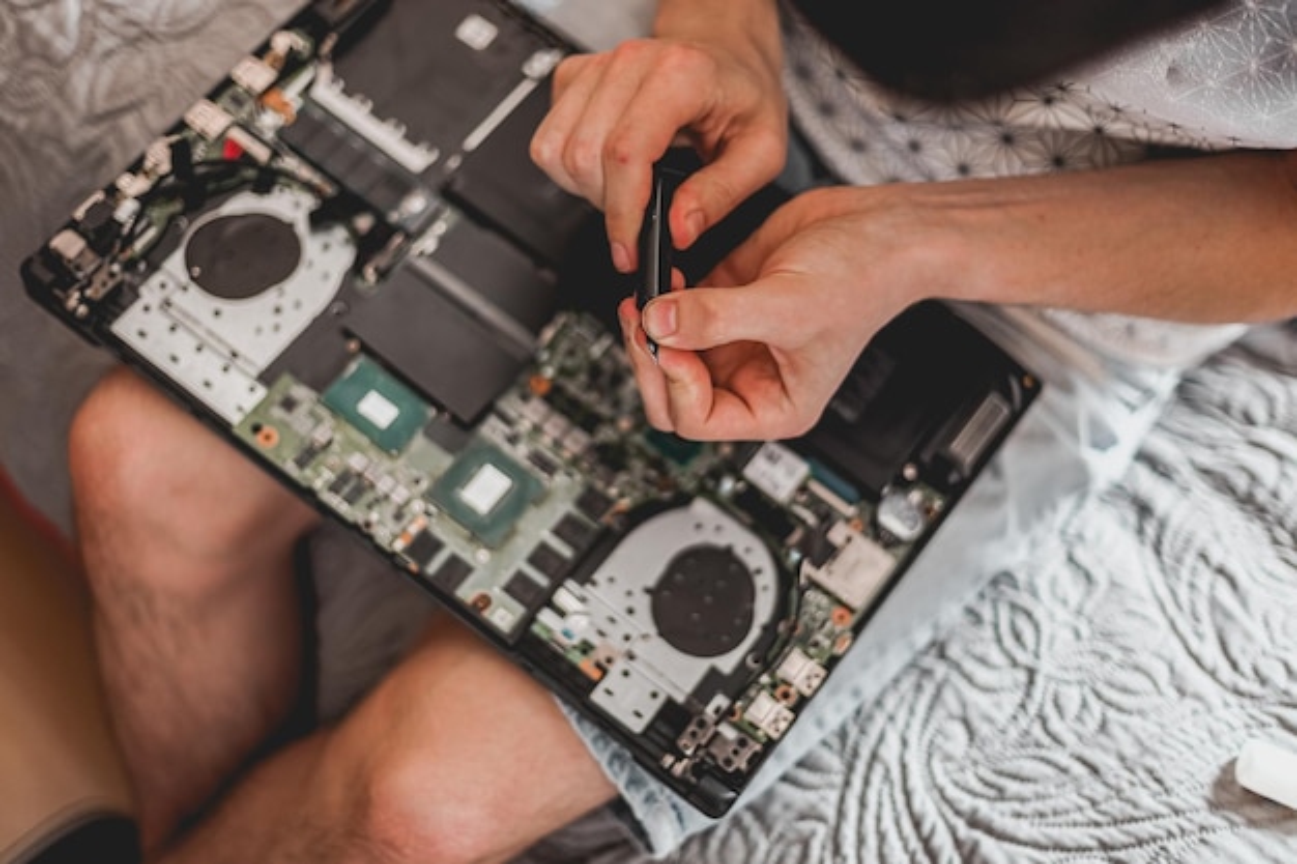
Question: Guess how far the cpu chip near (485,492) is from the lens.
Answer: The camera is 82.7 centimetres from the cpu chip near (485,492).

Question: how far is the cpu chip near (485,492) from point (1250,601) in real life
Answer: It comes to 33.5 centimetres.

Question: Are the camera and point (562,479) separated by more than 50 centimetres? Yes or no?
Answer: yes

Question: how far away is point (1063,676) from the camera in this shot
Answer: The camera is 89.6 centimetres from point (1063,676).

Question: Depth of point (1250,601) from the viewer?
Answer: It's roughly 90.1 centimetres from the lens.

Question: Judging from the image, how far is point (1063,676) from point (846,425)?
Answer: It's about 15.7 centimetres.

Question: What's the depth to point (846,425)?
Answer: It's 83.6 centimetres away.

